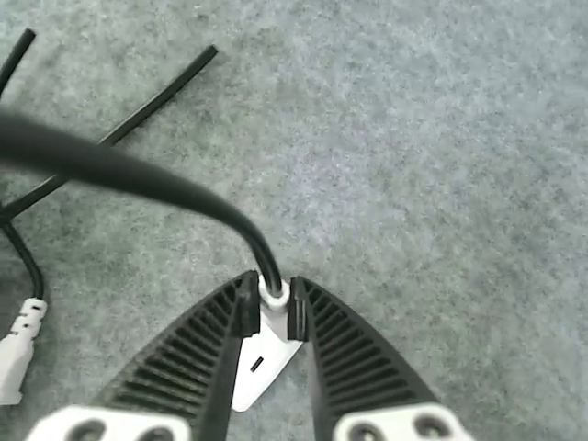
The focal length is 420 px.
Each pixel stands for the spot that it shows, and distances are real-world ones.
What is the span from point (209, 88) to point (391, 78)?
0.10 meters

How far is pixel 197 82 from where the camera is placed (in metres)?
0.21

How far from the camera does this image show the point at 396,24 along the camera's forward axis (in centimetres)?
22.7

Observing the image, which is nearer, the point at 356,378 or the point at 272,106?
the point at 356,378

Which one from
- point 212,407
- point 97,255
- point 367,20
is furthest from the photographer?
point 367,20

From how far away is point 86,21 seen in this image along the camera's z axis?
0.22 m

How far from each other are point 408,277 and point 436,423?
0.12m

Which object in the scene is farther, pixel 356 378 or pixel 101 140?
pixel 101 140

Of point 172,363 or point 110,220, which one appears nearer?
point 172,363

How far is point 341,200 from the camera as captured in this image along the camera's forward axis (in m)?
0.20

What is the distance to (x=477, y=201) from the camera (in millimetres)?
210

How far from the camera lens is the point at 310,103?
211 mm

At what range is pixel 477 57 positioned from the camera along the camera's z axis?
0.23m

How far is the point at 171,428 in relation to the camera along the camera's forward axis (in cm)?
7.3

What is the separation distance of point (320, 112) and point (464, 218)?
0.291 feet

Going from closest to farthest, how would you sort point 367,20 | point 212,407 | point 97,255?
point 212,407, point 97,255, point 367,20

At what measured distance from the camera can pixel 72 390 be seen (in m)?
0.17

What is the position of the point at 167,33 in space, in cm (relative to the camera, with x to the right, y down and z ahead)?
(-6.2, -9.3, 21.4)

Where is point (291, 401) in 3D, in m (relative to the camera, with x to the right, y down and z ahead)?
(0.001, 0.081, 0.182)

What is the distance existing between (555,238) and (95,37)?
0.842 ft

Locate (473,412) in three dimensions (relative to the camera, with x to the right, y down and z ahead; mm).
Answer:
(83, 88, 189)

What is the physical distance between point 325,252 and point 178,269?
6.9cm

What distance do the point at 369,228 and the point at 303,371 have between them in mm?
72
